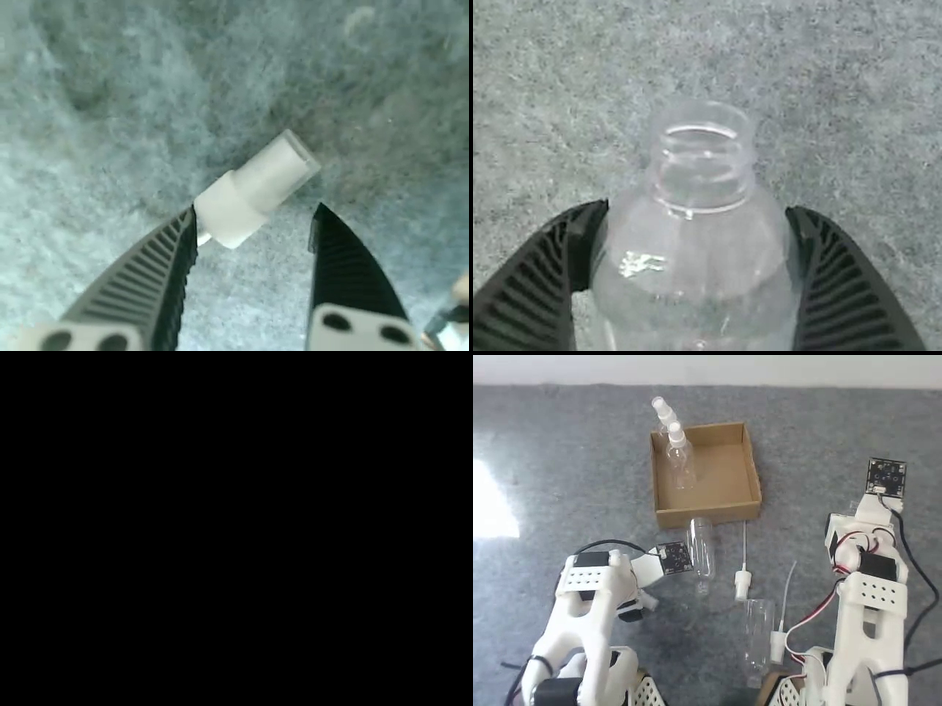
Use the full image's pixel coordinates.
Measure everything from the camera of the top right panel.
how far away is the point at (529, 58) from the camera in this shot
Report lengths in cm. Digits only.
23.8

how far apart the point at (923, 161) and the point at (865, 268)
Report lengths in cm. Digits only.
13.7

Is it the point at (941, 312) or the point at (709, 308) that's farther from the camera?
point at (941, 312)

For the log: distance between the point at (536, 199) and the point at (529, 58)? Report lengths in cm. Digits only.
6.2

